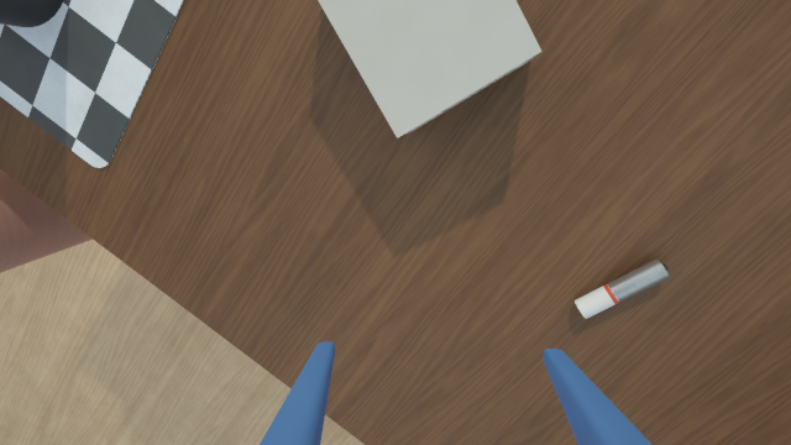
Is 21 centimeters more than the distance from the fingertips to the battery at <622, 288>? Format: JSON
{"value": true}
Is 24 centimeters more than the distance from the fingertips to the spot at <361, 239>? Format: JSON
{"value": true}
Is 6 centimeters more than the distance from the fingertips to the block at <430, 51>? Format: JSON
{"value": false}
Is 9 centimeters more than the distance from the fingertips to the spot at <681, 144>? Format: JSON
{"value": false}
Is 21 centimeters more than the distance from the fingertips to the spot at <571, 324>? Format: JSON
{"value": true}
